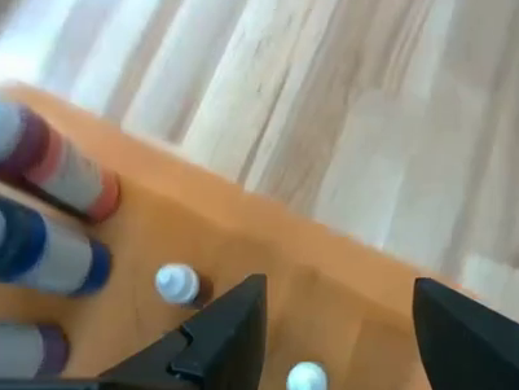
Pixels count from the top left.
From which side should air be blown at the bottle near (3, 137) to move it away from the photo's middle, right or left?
Right
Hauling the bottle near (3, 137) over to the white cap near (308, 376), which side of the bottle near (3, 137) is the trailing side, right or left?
Left
